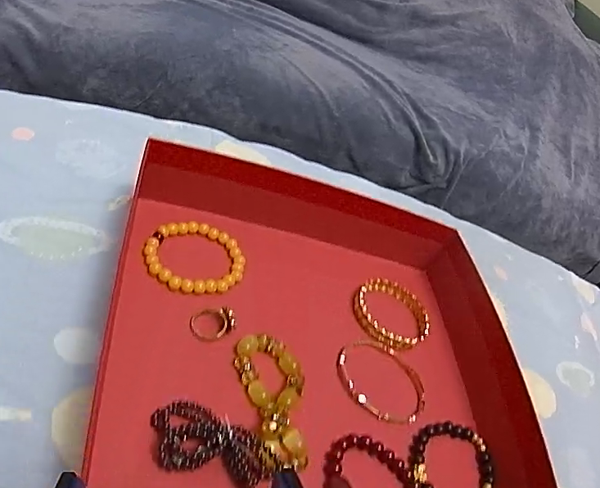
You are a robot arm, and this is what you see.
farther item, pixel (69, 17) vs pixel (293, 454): Pixel (69, 17).
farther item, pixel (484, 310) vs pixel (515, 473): Pixel (484, 310).
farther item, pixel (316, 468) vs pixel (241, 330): Pixel (241, 330).
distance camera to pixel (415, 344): 33.0cm.
